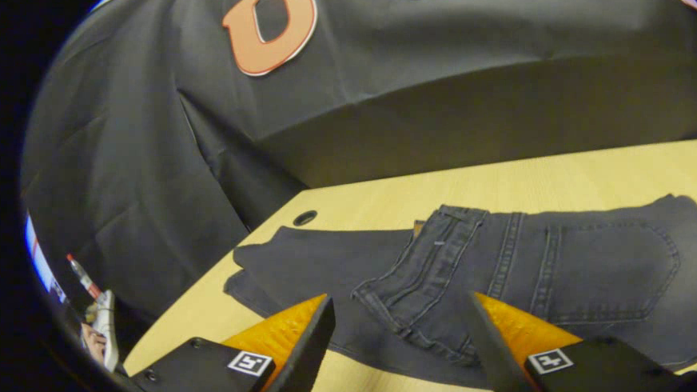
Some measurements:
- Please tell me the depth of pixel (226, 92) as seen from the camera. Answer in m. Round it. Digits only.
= 0.51
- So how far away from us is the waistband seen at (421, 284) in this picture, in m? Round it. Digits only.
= 0.22
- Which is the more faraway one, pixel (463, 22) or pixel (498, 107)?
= pixel (498, 107)
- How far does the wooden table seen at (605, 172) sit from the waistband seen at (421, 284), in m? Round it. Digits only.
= 0.33
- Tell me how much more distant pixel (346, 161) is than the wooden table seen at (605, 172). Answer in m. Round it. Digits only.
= 0.28
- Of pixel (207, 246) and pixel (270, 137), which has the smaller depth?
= pixel (270, 137)
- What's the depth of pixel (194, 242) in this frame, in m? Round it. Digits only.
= 0.75
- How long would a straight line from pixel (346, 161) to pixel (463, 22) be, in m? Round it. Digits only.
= 0.36
